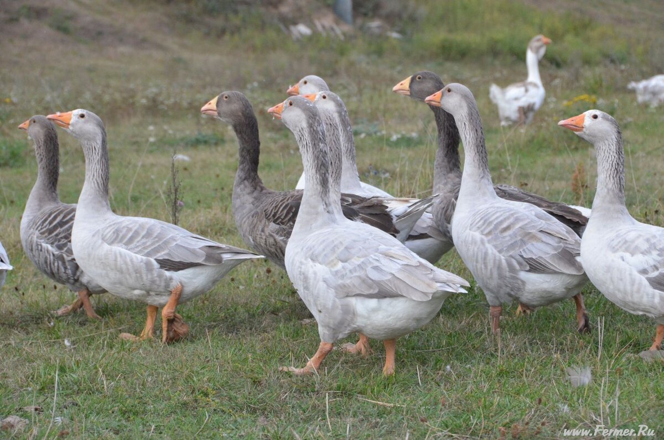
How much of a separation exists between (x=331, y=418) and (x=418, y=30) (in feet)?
156

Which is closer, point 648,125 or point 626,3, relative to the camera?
point 648,125

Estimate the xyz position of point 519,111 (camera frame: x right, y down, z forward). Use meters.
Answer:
(3.12, -1.80, 24.78)

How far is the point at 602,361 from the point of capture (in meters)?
8.77

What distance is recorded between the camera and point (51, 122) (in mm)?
13836

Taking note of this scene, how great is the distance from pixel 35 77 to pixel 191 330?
24034 millimetres

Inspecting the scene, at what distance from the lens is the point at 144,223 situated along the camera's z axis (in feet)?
35.7

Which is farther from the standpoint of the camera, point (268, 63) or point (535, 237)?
point (268, 63)

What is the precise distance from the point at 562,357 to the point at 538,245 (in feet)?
2.55

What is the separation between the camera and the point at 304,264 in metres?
8.89

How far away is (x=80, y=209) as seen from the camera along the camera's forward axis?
11281 mm

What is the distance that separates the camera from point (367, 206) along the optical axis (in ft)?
36.5

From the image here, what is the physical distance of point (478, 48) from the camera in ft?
148

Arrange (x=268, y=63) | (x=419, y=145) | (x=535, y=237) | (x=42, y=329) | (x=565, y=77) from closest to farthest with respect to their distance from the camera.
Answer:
1. (x=535, y=237)
2. (x=42, y=329)
3. (x=419, y=145)
4. (x=565, y=77)
5. (x=268, y=63)

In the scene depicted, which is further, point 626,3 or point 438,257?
point 626,3

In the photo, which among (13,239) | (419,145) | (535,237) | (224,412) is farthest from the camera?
(419,145)

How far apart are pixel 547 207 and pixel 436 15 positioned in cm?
4736

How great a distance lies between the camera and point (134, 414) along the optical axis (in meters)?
8.02

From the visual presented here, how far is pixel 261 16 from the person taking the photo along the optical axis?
172 feet

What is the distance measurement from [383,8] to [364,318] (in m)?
50.5

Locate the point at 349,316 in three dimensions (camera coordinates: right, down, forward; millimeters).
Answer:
(100, 553, 8531)

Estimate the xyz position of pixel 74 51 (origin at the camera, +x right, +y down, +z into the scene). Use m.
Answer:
(-7.23, -4.74, 41.91)

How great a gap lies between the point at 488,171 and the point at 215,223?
217 inches
